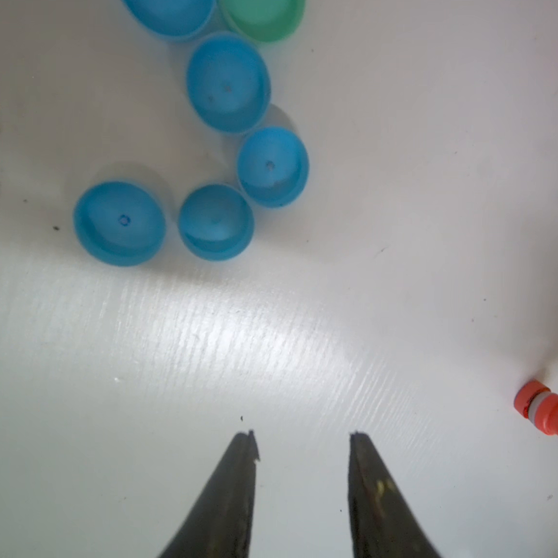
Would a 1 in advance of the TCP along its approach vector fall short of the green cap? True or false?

True

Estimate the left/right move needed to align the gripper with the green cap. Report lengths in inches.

left by 0.5

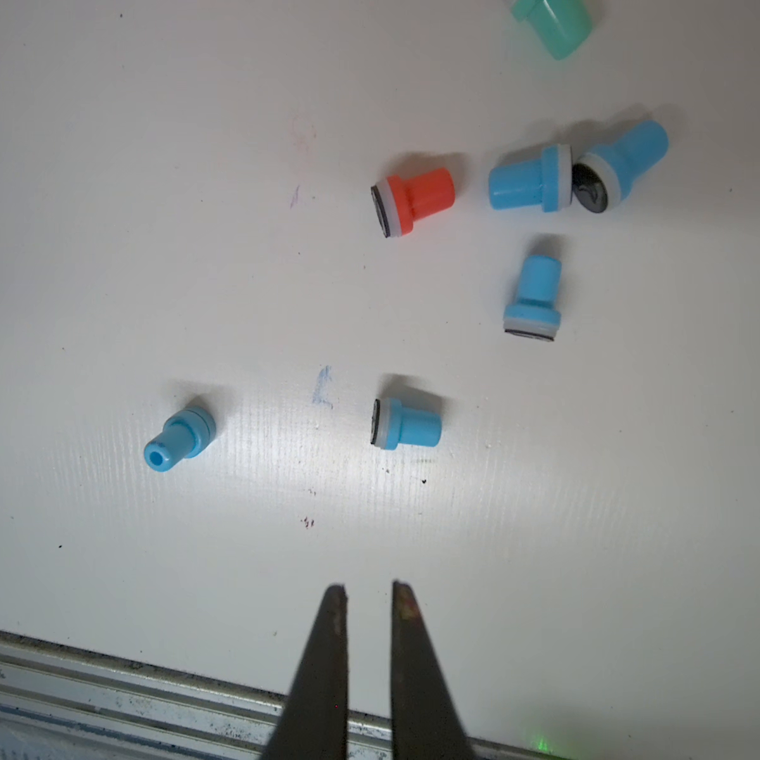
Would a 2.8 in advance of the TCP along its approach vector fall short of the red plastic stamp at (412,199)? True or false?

True

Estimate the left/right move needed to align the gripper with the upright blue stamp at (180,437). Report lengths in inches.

left by 4.2

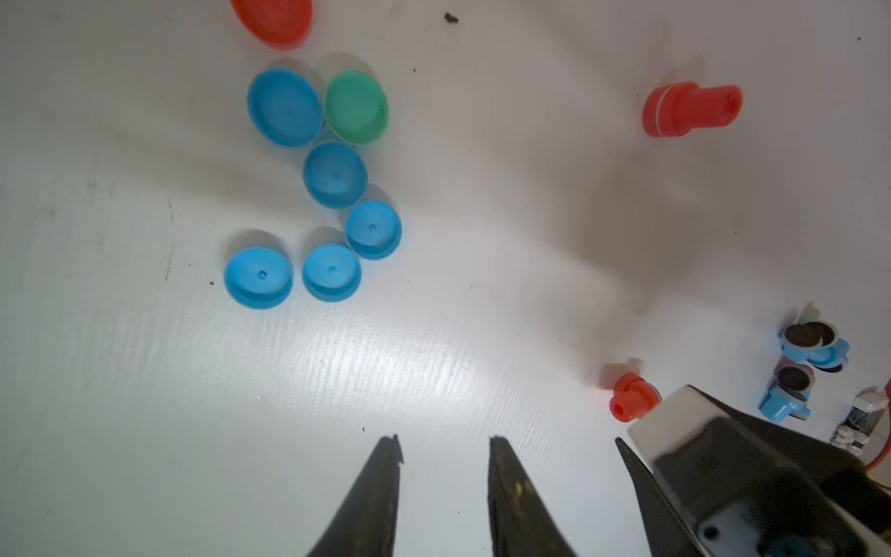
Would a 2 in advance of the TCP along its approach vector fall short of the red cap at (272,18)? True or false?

True

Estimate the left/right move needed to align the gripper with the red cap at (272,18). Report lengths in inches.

left by 2.5

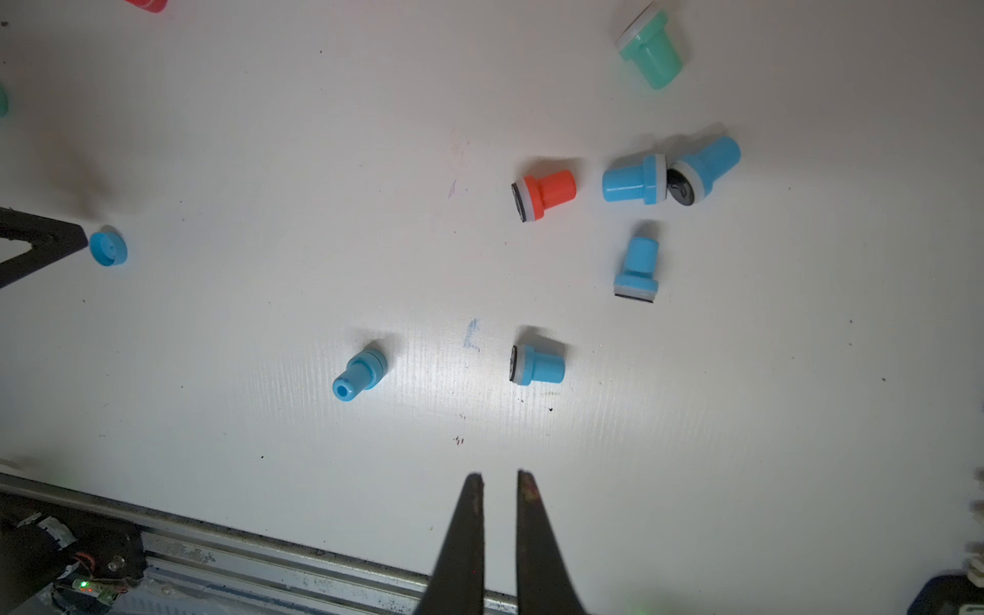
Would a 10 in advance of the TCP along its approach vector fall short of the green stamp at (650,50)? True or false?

False

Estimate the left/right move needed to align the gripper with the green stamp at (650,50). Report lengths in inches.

right by 3.1

